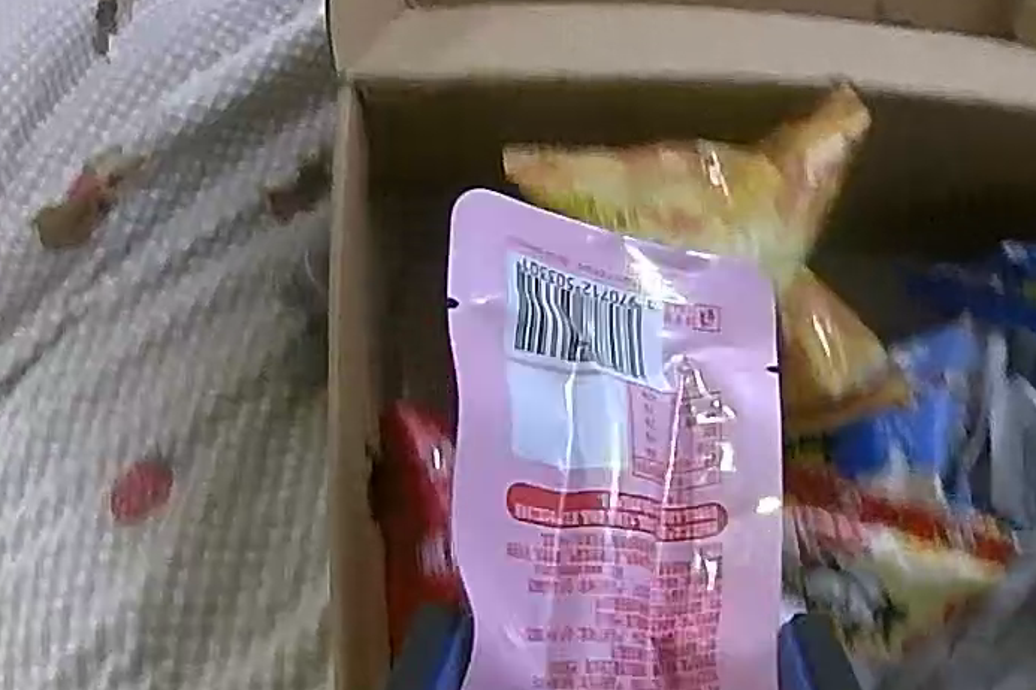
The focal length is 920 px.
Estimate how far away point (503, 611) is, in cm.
11.6
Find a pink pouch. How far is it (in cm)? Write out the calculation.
Pixel: (618, 390)
Opposite edges: (457, 559), (779, 567)
Apparent size = √((779 − 457)² + (567 − 559)²) = 322 px
Actual size ≈ 4.4 cm
Depth = focal length × actual size / apparent size = 920 × 4.4 / 322 = 12.6 cm
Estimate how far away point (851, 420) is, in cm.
24.1
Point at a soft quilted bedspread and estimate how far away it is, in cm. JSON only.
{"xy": [3, 559], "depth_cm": 26.6}
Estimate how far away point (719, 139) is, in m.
0.235
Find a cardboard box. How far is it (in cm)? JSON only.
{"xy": [1033, 100], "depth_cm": 23.1}
